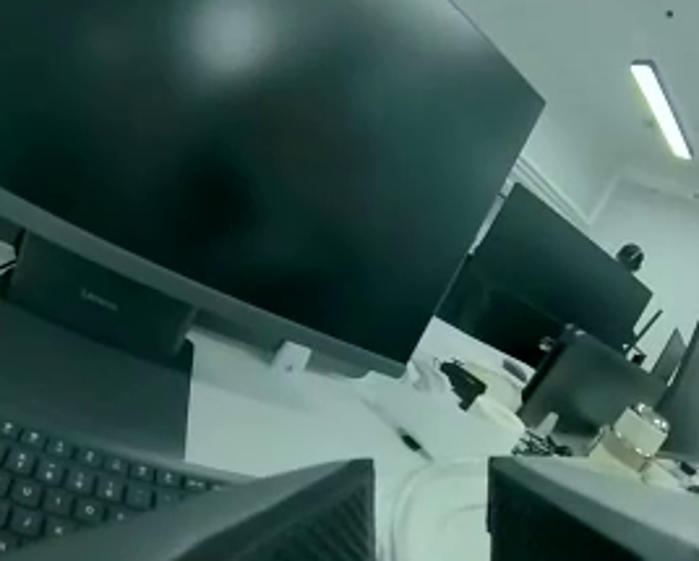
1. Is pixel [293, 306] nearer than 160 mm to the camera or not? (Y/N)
N
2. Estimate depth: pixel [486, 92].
Approximately 314 mm.
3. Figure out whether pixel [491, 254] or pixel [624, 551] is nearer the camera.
Looks like pixel [624, 551].
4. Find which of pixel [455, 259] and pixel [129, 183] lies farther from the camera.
I think pixel [455, 259].
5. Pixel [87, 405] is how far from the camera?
Roughly 277 mm.
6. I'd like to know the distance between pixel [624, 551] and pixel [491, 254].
Around 839 mm, point to point.
